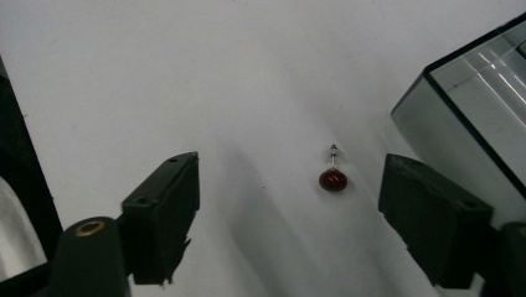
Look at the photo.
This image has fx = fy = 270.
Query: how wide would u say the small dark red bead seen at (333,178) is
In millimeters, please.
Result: Around 11 millimeters across.
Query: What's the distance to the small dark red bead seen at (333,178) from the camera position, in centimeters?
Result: I'd estimate 10.9 centimeters.
